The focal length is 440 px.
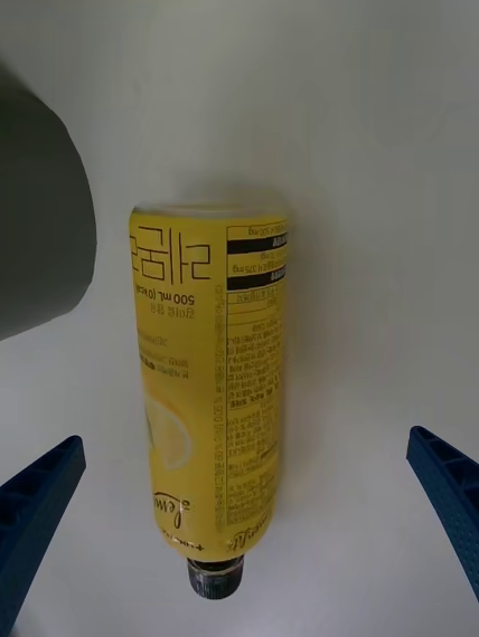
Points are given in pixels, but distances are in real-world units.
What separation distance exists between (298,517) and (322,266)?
0.465 ft

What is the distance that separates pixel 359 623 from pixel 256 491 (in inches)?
4.40

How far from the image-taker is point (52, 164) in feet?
0.818

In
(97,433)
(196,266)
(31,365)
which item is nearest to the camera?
(196,266)

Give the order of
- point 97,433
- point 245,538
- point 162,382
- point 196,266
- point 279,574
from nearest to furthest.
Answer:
point 196,266 < point 162,382 < point 245,538 < point 279,574 < point 97,433

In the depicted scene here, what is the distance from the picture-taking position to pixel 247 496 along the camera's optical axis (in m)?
0.193

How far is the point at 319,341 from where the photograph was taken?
0.662ft

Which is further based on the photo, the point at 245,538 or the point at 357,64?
the point at 245,538

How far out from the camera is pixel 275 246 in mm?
164

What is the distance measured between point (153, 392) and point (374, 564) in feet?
0.472

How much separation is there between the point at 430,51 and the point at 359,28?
28mm

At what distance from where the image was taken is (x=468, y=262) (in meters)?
0.156

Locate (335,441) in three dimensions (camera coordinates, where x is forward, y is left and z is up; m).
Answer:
(0.212, -0.046, -0.060)

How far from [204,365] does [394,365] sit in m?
0.080

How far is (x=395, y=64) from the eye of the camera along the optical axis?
152mm

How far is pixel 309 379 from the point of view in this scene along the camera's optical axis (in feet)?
0.690

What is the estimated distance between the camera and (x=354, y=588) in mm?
230

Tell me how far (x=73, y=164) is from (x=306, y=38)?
15.7cm

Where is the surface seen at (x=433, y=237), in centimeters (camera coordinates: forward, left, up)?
(16.1, -7.2, 3.0)

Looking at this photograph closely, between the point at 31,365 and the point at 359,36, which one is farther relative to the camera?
the point at 31,365

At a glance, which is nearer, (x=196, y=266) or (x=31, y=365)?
(x=196, y=266)

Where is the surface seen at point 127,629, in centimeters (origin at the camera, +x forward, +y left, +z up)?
(41.1, 10.6, -29.3)

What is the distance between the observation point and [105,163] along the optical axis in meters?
0.254
